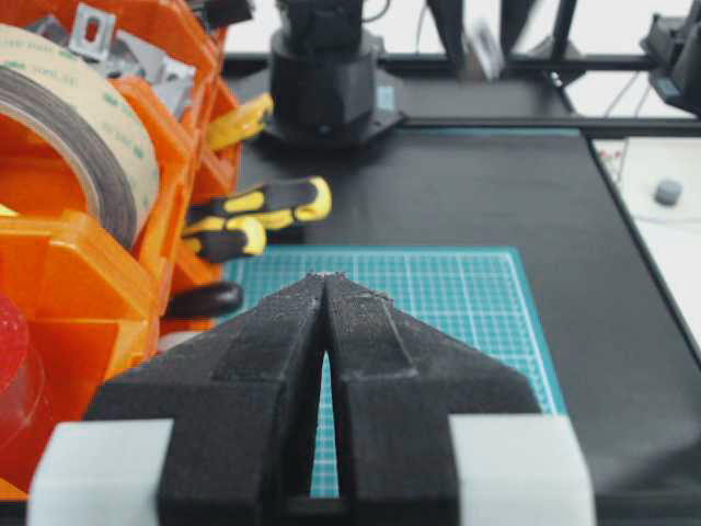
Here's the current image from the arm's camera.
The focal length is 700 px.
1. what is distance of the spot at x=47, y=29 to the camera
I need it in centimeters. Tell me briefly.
The z-distance from the camera to the spot at x=47, y=29 is 38.4 cm.
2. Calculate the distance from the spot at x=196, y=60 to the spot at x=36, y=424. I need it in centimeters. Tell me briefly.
As the crow flies, the spot at x=196, y=60 to the spot at x=36, y=424 is 26.8 cm.
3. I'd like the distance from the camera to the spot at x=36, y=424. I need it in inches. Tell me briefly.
The spot at x=36, y=424 sits 8.4 in from the camera.
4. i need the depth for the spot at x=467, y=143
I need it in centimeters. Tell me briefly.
The spot at x=467, y=143 is at a depth of 81.8 cm.
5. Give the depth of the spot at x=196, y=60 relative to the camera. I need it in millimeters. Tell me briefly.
The spot at x=196, y=60 sits 421 mm from the camera.
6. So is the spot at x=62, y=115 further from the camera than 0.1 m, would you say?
Yes.
